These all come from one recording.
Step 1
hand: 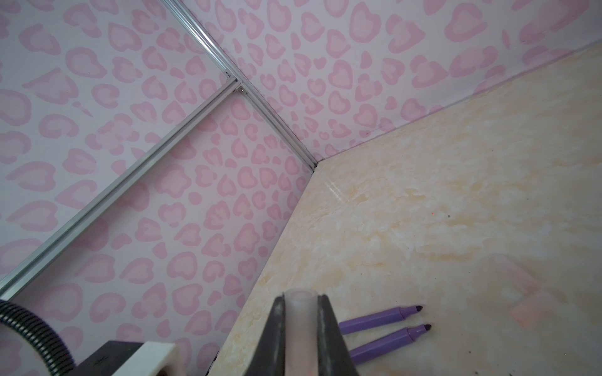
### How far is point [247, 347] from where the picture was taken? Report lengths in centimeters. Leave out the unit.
43.6

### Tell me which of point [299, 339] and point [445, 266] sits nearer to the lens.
point [299, 339]

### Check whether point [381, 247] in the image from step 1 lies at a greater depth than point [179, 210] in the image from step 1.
No.

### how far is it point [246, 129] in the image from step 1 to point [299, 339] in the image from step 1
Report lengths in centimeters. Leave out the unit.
72.7

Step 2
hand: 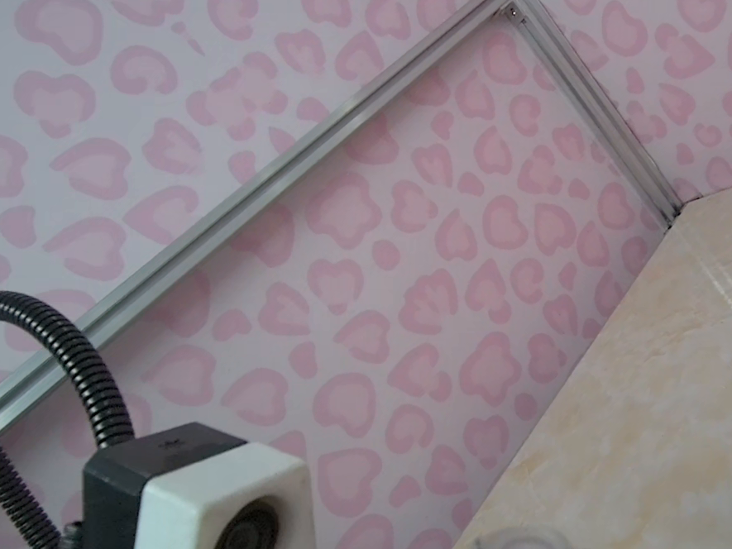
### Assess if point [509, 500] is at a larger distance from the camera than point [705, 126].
No.

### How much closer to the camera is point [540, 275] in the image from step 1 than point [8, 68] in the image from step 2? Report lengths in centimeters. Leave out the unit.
44.3

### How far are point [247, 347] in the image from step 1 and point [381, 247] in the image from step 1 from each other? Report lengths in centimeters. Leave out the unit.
33.5

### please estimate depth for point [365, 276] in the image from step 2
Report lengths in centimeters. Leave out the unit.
69.6

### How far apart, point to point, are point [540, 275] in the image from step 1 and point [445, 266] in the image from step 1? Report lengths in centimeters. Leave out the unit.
8.3

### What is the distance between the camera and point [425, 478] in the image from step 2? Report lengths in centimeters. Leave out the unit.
67.9

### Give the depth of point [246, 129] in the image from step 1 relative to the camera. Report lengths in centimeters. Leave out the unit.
73.2

